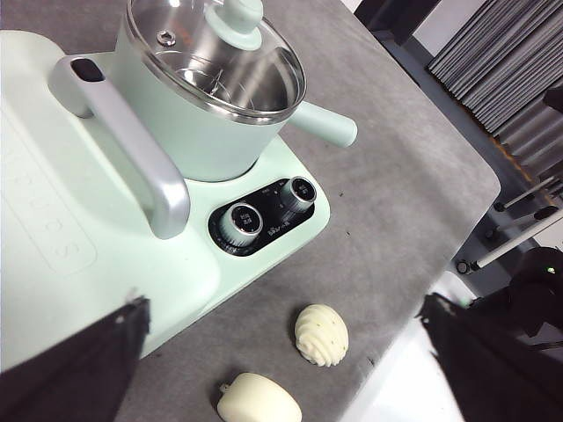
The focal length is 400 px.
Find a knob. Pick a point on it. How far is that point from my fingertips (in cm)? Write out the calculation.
Where the fingertips would meet: pixel (291, 307), depth ≈ 12.3 cm
Knob: pixel (241, 223), depth ≈ 33.0 cm
Ahead = object depth − fingertip depth = 33.0 − 12.3 = 20.7 cm
Right of the fingertips ≈ -4.0 cm
Down from the fingertips ≈ -1.9 cm
Total distance = √(ahead² + right² + down²) = √(20.7² + (-4.0)² + (-1.9)²) = 21.2 cm
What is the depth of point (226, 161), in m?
0.346
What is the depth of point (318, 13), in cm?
84.0
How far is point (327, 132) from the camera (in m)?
0.410
